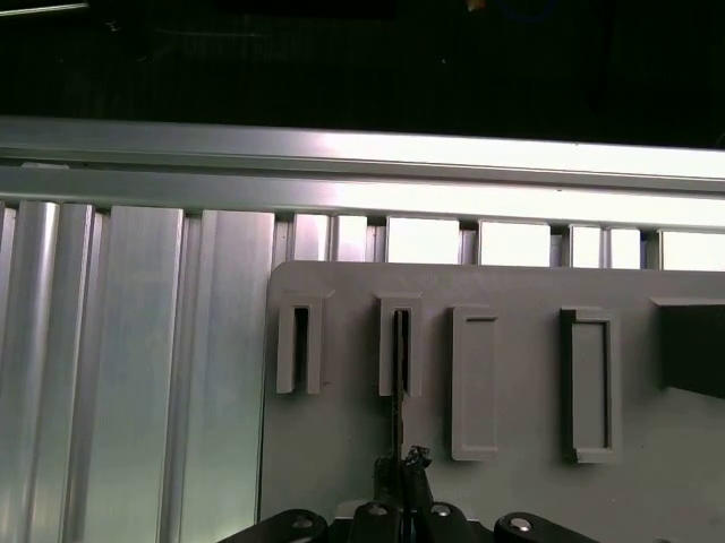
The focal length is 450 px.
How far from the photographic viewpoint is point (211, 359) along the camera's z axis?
0.186 metres

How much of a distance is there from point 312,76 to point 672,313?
38.04 inches

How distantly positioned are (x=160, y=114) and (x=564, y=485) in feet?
3.457

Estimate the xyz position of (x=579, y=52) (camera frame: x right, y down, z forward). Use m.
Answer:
(0.501, -0.517, 1.018)

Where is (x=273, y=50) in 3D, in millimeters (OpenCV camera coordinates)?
(-195, -508, 995)

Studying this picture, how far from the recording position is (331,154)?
7.53 inches

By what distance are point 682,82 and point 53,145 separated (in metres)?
1.267

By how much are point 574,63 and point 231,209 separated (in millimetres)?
1090

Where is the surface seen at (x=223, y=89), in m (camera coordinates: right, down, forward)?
(-0.302, -0.415, 0.985)

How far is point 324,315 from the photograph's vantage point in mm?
169

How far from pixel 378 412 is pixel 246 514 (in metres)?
0.069

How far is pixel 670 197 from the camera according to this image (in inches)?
7.70

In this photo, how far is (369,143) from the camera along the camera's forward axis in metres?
0.192

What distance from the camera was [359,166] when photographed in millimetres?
193

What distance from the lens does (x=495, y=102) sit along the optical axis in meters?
1.005

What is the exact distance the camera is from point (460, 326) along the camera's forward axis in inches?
6.87

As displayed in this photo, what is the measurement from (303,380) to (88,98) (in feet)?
3.553

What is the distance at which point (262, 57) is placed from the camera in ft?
3.257

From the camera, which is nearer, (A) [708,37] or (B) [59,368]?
(B) [59,368]

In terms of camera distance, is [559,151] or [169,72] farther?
[169,72]
